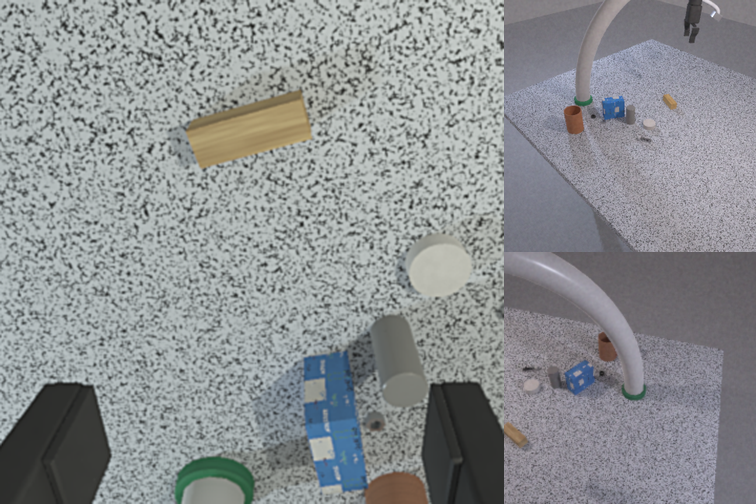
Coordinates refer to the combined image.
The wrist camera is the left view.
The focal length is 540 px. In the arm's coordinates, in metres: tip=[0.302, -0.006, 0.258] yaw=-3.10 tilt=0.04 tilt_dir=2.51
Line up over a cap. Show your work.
Cap: pixel (437, 265)
Spot straight below the gripper: (287, 74)
Gap right in the picture ~ 0.126 m
Gap up in the picture ~ -0.157 m
Picture right, in the arm's axes = (cos(yaw), sin(yaw)) = (cos(-3.10), sin(-3.10)) = (-0.999, -0.042)
Picture up, in the arm's axes = (-sin(yaw), cos(yaw)) = (0.042, -0.999)
Move = gap right * picture right + gap up * picture up = 0.126 * (-0.999, -0.042) + (-0.157) * (0.042, -0.999) = (-0.132, 0.152) m
Goal = tip + move = (0.302, -0.006) + (-0.132, 0.152) = (0.170, 0.146) m
Length of the move = sqrt((-0.132)**2 + 0.152**2) = 0.201 m
Lined up before the move (within 0.02 m)? 0.201 >= 0.02, so no
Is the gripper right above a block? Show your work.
Block: pixel (249, 129)
Spot straight below the gripper: (287, 74)
Gap right in the picture ~ -0.027 m
Gap up in the picture ~ -0.032 m
Picture right, in the arm's axes = (cos(yaw), sin(yaw)) = (cos(-3.10), sin(-3.10)) = (-0.999, -0.042)
Picture up, in the arm's axes = (-sin(yaw), cos(yaw)) = (0.042, -0.999)
Move = gap right * picture right + gap up * picture up = -0.027 * (-0.999, -0.042) + (-0.032) * (0.042, -0.999) = (0.026, 0.033) m
Goal = tip + move = (0.302, -0.006) + (0.026, 0.033) = (0.328, 0.027) m
Length of the move = sqrt(0.026**2 + 0.033**2) = 0.042 m
Lined up (within 0.02 m)? 0.042 >= 0.02, so no
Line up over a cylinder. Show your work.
Cylinder: pixel (398, 361)
Spot straight below the gripper: (287, 74)
Gap right in the picture ~ 0.089 m
Gap up in the picture ~ -0.224 m
Picture right, in the arm's axes = (cos(yaw), sin(yaw)) = (cos(-3.10), sin(-3.10)) = (-0.999, -0.042)
Picture up, in the arm's axes = (-sin(yaw), cos(yaw)) = (0.042, -0.999)
Move = gap right * picture right + gap up * picture up = 0.089 * (-0.999, -0.042) + (-0.224) * (0.042, -0.999) = (-0.098, 0.220) m
Goal = tip + move = (0.302, -0.006) + (-0.098, 0.220) = (0.204, 0.214) m
Length of the move = sqrt((-0.098)**2 + 0.220**2) = 0.241 m
Lined up before the move (within 0.02 m)? 0.241 >= 0.02, so no
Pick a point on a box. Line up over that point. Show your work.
Box: pixel (333, 423)
Spot straight below the gripper: (287, 74)
Gap right in the picture ~ 0.033 m
Gap up in the picture ~ -0.272 m
Picture right, in the arm's axes = (cos(yaw), sin(yaw)) = (cos(-3.10), sin(-3.10)) = (-0.999, -0.042)
Picture up, in the arm's axes = (-sin(yaw), cos(yaw)) = (0.042, -0.999)
Move = gap right * picture right + gap up * picture up = 0.033 * (-0.999, -0.042) + (-0.272) * (0.042, -0.999) = (-0.044, 0.270) m
Goal = tip + move = (0.302, -0.006) + (-0.044, 0.270) = (0.258, 0.264) m
Length of the move = sqrt((-0.044)**2 + 0.270**2) = 0.274 m
Lined up before the move (within 0.02 m)? 0.274 >= 0.02, so no
